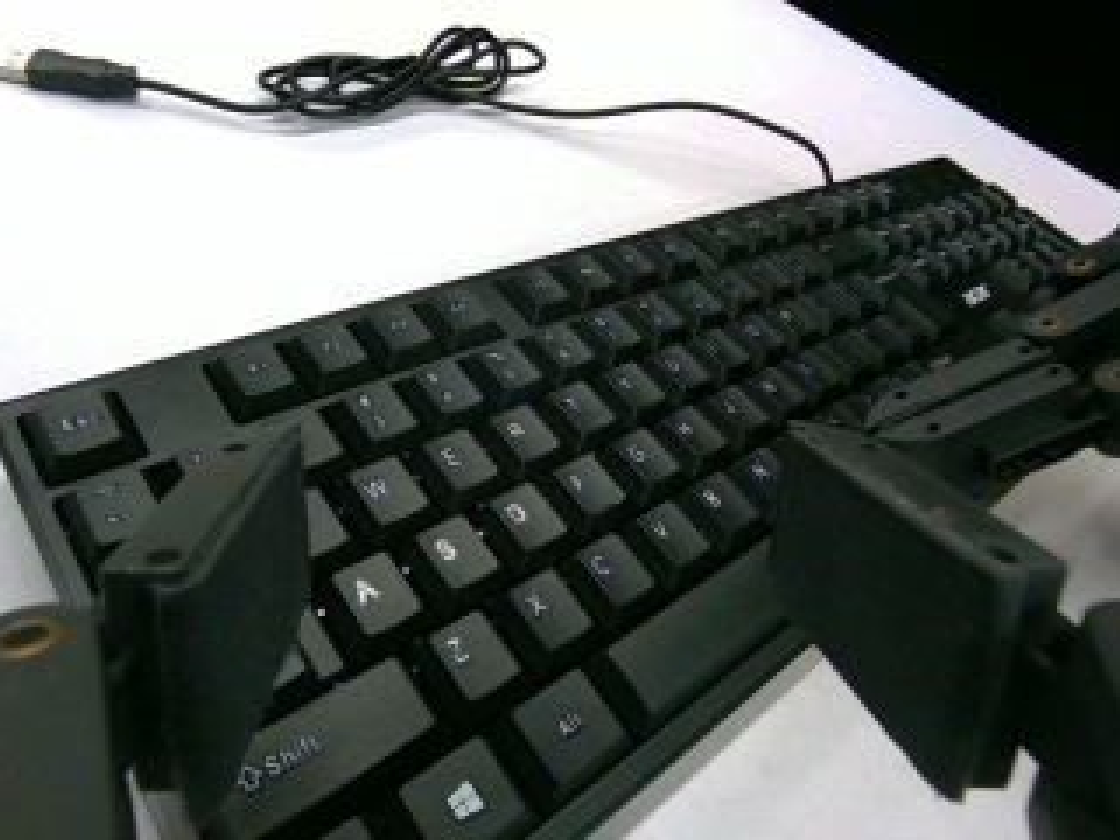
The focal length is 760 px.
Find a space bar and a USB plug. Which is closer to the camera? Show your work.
Space bar: at (680, 652), depth ≈ 15.3 cm
USB plug: at (54, 71), depth ≈ 26.0 cm
Comparison: 15.3 < 26.0
Answer: space bar
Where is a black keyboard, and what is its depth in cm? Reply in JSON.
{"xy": [540, 407], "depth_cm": 18.9}
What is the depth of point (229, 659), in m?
0.075
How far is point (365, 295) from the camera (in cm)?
23.1
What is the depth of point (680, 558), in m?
0.167
